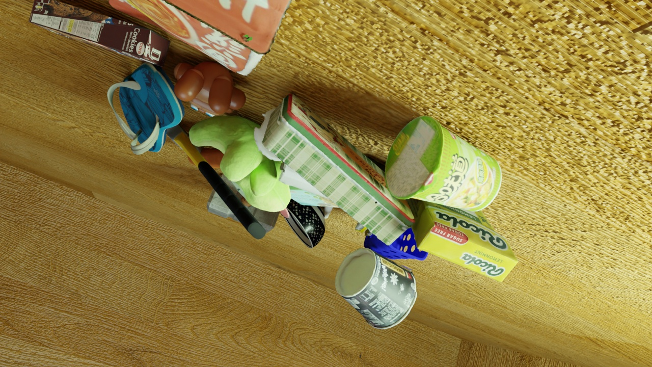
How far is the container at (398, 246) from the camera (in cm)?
90.1
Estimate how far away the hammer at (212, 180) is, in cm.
74.6
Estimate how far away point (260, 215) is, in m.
0.964
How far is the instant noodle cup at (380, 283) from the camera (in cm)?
90.7
